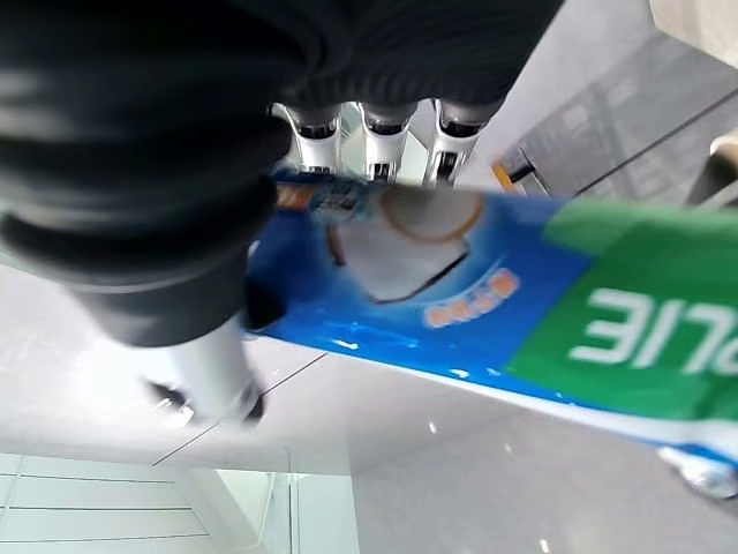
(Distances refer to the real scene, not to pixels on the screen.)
Distance, the point at 472,70 to the point at 535,396?
Answer:
90 mm
Distance, the point at 519,214 to the point at 492,287?
Answer:
25 mm
Distance, the point at 391,278 to the point at 99,316?
Answer:
78 mm
the depth at the point at 99,316?
Answer:
74 mm
What distance is the point at 535,396 from the camera at?
Answer:
109 mm
Checking: how far is the point at 391,278 from my camera right now?
Answer:
118 mm
distance from camera to the point at 492,287?
Answer:
112 mm
Work out whether the point at 519,214 or the point at 288,105 is the more distant one.
Answer:
the point at 519,214
